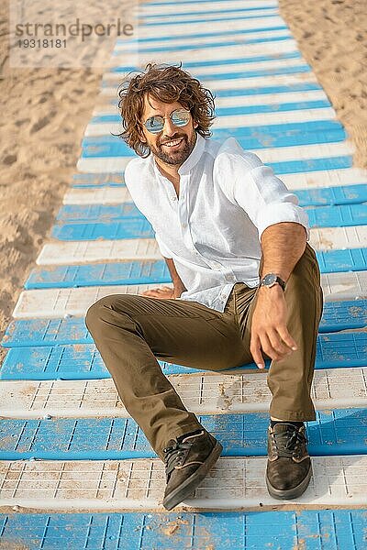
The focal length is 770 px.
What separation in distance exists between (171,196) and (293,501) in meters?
1.03

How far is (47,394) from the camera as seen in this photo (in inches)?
104

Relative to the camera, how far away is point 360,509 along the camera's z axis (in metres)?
2.05

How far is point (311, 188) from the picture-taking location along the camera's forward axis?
12.8ft

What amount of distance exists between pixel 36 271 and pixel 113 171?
3.76ft

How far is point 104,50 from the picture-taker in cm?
685

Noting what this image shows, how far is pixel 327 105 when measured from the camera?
4.91 meters

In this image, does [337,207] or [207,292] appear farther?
[337,207]

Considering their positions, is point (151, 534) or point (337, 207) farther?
point (337, 207)

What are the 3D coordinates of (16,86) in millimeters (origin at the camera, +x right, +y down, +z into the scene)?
(-1309, -1474, 6043)

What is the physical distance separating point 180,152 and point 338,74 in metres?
3.33

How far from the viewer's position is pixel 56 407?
2568 mm

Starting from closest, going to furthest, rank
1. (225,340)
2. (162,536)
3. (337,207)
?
1. (162,536)
2. (225,340)
3. (337,207)

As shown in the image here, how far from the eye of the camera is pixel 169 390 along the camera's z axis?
7.22 feet

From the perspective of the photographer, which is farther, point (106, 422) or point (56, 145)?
point (56, 145)

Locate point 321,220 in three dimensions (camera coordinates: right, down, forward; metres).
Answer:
(0.64, -0.25, 3.59)

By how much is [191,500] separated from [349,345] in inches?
34.2

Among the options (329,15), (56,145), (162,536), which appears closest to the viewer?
(162,536)

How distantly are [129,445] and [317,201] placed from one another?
185 centimetres

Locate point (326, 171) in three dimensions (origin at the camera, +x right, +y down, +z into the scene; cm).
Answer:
(75, -54, 405)

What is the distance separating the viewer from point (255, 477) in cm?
220

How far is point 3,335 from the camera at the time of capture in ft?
9.93

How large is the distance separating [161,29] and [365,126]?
3266 mm
